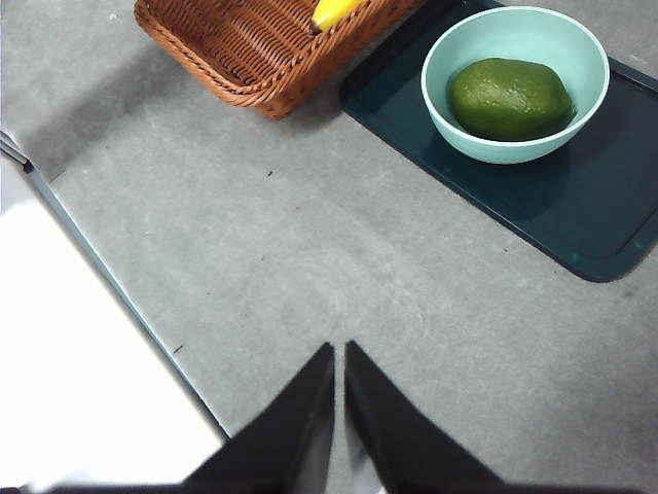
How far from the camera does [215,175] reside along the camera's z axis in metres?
0.401

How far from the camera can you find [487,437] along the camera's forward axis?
0.930 ft

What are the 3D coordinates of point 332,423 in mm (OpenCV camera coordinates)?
(-1, 43, 111)

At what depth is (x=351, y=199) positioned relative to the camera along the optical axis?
0.366m

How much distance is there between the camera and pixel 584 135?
34.5 cm

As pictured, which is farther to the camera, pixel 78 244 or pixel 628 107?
pixel 78 244

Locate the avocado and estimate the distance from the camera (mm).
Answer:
[511, 100], 313 mm

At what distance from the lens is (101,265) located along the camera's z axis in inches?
15.30

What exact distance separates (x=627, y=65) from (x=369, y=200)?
22.8 centimetres

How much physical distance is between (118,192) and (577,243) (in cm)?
37.3

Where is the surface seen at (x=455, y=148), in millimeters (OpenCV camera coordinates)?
(93, -76, 362)

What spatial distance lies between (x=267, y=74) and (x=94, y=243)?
213mm

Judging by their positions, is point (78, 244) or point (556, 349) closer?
point (556, 349)

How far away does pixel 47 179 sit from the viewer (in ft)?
1.433

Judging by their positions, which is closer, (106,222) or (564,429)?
(564,429)

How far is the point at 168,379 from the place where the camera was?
0.336m

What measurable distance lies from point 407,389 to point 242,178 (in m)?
0.217

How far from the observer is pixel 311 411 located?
0.279ft
